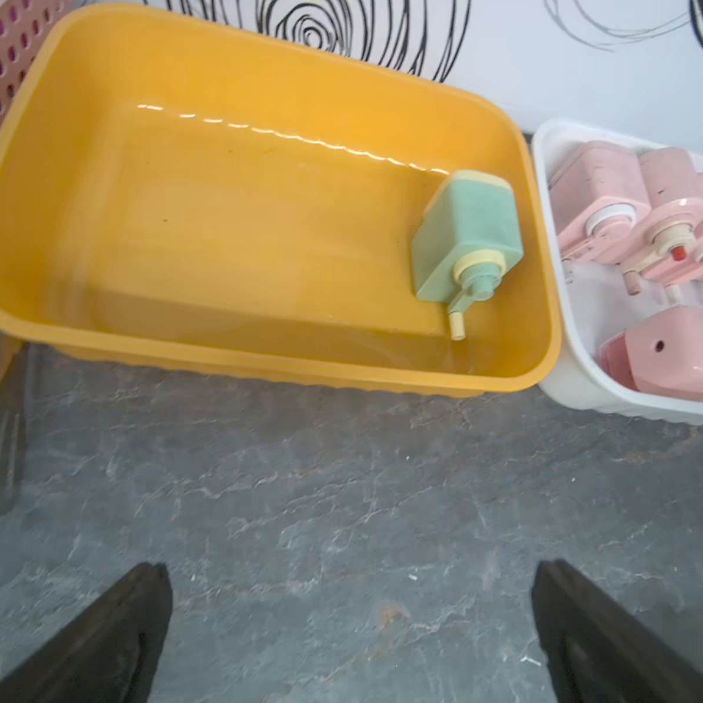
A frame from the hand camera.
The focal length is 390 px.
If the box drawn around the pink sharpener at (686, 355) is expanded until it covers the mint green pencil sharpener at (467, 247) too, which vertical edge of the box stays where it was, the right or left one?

right

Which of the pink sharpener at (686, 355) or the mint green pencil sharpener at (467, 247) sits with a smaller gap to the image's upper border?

the mint green pencil sharpener

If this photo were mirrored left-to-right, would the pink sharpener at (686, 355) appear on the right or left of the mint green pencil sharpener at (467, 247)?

left

